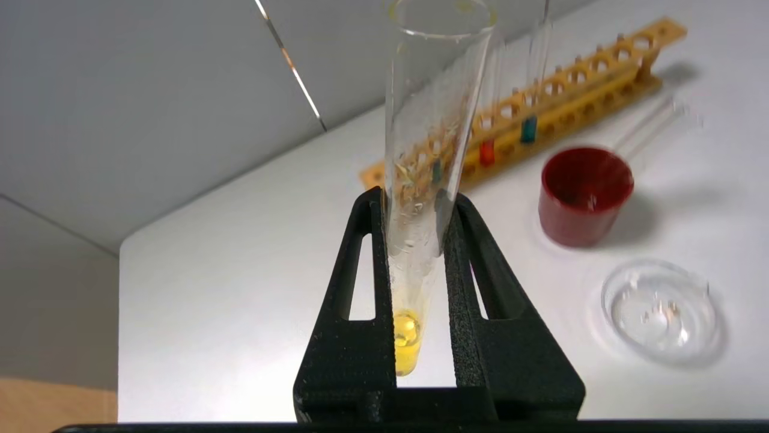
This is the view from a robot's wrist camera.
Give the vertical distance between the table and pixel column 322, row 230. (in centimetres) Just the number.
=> 0.0
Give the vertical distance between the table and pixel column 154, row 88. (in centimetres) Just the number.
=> 18.8
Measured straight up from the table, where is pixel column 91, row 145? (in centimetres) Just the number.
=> 16.2
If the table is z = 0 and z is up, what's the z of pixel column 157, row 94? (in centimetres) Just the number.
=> 17.9
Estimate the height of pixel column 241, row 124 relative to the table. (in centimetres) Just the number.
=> 7.9
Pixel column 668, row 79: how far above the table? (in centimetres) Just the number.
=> 0.0
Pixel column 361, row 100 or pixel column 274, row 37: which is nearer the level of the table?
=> pixel column 361, row 100
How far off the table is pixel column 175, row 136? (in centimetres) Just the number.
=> 11.4
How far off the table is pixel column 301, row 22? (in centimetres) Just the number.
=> 17.4
